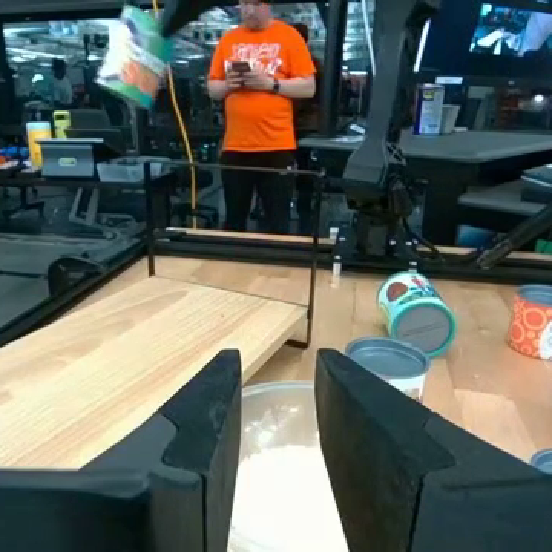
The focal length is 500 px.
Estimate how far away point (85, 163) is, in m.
2.036
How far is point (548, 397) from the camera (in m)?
0.430
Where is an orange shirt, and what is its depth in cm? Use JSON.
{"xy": [275, 51], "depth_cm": 222.8}
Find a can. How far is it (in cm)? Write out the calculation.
Position in the image: (420, 321)
Endpoints: (388, 279), (442, 353)
Size in the image = √((442 − 388)² + (353 − 279)²) = 92 px
Actual size ≈ 9.6 cm
Depth = focal length × actual size ÷ size in the image = 500 × 9.6 ÷ 92 = 52.2 cm
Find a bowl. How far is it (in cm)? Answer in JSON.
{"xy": [284, 511], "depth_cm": 29.5}
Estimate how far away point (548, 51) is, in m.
1.024
